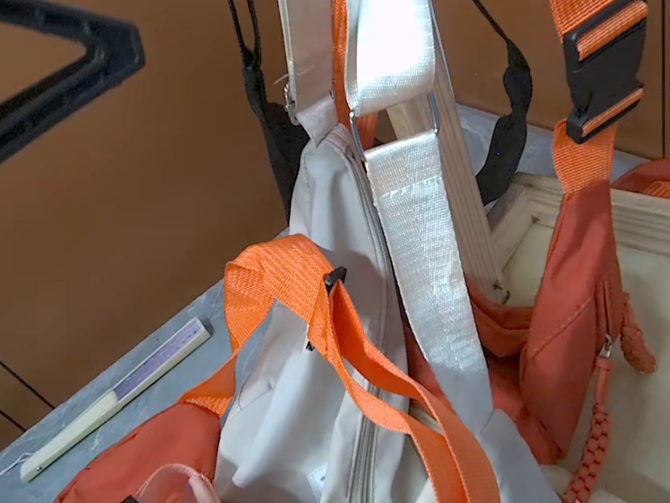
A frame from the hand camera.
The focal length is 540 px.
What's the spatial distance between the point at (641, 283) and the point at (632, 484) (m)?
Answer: 0.156 m
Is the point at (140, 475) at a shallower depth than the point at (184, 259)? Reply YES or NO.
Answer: YES
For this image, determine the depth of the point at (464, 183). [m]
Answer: 0.386 m
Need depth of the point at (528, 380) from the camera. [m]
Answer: 0.308 m
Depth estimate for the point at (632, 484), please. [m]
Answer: 0.335 m
